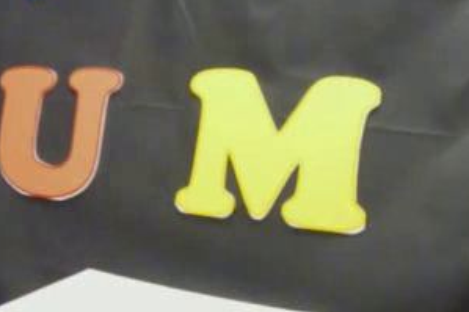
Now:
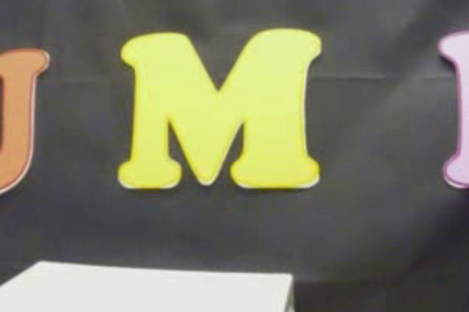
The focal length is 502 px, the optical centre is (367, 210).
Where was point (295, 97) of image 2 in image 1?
[351, 145]
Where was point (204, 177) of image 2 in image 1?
[256, 212]
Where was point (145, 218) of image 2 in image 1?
[195, 243]
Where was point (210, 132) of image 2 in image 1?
[267, 169]
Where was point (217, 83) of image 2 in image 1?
[278, 123]
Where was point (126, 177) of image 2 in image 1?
[182, 202]
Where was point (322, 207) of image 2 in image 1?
[364, 254]
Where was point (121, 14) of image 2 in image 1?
[194, 46]
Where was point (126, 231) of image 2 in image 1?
[175, 252]
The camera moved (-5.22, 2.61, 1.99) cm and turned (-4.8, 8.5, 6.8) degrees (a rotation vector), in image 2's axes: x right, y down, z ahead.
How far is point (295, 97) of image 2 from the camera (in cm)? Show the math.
In image 1: (351, 145)
Lens distortion: too large to triangulate
Depth by eye ~ 84.4 cm
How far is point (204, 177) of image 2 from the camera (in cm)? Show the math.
In image 1: (256, 212)
Lens distortion: too large to triangulate
Depth by eye ~ 85.2 cm
